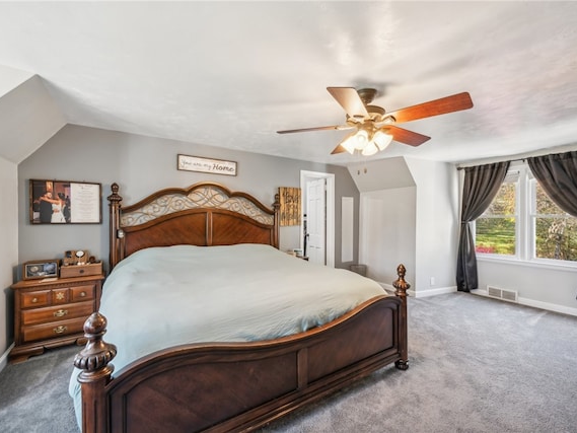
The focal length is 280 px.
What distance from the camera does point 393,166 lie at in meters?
4.67

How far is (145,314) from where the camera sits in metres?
1.59

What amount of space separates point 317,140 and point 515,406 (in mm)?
3131

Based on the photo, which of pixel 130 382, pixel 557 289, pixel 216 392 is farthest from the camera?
pixel 557 289

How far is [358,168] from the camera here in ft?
17.1

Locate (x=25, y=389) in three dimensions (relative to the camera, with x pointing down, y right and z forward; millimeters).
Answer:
(1330, -2012, 2165)

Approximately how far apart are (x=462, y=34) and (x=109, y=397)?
2543 mm

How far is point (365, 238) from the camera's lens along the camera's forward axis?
5.50 metres

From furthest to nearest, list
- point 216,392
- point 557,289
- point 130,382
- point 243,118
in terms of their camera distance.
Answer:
point 557,289
point 243,118
point 216,392
point 130,382

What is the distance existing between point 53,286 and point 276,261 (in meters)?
2.19

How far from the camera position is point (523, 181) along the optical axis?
4.28 metres

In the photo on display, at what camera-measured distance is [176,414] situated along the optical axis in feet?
4.79

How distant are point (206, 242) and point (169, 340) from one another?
235 cm

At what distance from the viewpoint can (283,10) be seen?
1339 millimetres

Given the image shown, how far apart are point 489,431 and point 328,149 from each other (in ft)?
11.1

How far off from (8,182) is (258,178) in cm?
276

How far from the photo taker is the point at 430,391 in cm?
212

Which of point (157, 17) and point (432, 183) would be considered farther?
point (432, 183)

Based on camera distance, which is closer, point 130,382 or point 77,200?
point 130,382

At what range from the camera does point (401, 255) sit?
488cm

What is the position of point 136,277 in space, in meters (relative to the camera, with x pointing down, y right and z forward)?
(0.52, -1.29, 2.38)

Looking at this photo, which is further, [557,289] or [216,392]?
[557,289]

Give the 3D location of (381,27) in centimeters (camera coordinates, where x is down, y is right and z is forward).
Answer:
(-99, 49, 144)
